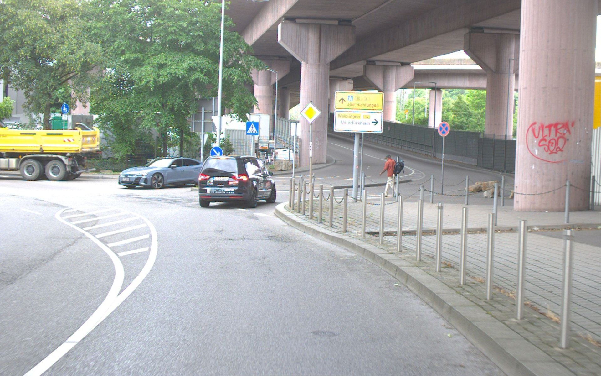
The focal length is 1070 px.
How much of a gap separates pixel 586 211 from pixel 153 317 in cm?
1928

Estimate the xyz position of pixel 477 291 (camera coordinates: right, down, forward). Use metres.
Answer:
(2.05, 1.22, 12.28)

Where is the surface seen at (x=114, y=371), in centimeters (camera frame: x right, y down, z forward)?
(-139, 140, 809)

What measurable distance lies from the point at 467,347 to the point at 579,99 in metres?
19.6

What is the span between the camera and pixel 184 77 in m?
61.9

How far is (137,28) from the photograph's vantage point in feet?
202

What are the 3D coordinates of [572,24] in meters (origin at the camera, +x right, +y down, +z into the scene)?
(7.10, -4.10, 27.80)

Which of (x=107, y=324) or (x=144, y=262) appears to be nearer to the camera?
(x=107, y=324)

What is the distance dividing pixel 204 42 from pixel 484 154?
1022 inches

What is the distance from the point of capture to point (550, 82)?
28.0 m

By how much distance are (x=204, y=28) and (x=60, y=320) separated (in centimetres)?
5173

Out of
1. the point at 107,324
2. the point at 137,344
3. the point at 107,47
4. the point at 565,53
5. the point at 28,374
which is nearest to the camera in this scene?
the point at 28,374

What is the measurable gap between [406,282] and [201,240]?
7.71m

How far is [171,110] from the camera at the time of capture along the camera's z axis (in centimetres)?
6152

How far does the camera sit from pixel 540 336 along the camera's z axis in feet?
29.8

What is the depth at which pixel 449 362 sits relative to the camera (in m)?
8.64

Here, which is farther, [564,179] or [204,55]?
[204,55]

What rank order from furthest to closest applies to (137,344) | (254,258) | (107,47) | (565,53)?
1. (107,47)
2. (565,53)
3. (254,258)
4. (137,344)

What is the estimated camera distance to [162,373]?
794 cm

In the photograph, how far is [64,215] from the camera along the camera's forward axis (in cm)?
2959

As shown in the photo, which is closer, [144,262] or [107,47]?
[144,262]

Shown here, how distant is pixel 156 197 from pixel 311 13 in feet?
120

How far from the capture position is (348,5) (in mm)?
68066
